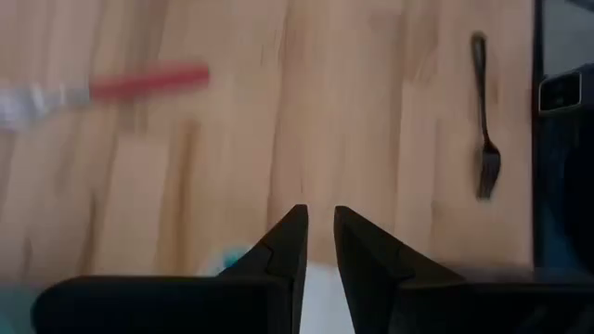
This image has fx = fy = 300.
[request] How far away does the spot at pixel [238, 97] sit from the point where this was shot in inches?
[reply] Roughly 11.2 in from the viewpoint.
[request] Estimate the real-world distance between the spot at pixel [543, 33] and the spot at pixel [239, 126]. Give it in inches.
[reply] It's about 17.2 in.
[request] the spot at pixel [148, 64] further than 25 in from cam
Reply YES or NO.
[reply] NO.
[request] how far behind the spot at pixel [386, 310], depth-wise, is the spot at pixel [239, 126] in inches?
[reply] The spot at pixel [239, 126] is farther by 8.7 in.
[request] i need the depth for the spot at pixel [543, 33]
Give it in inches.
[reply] About 16.1 in.
